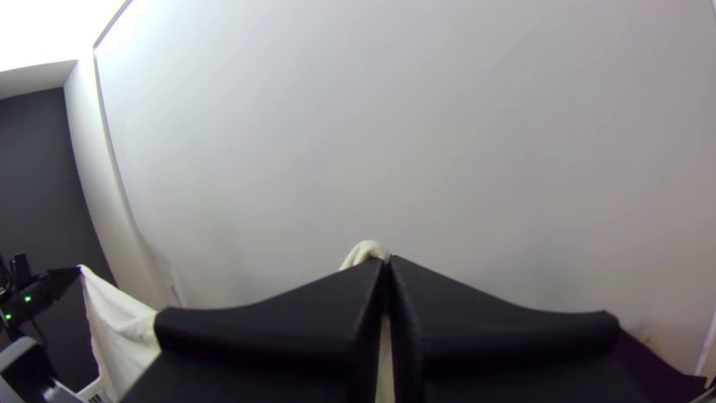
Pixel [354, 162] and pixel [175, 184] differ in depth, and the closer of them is pixel [354, 162].
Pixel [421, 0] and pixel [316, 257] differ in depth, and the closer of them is pixel [421, 0].
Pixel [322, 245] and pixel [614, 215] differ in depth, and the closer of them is pixel [614, 215].
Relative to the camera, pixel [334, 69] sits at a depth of 63.4 centimeters.
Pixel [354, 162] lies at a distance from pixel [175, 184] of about 63.5 centimeters.
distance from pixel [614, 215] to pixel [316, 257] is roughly 69.5 centimeters
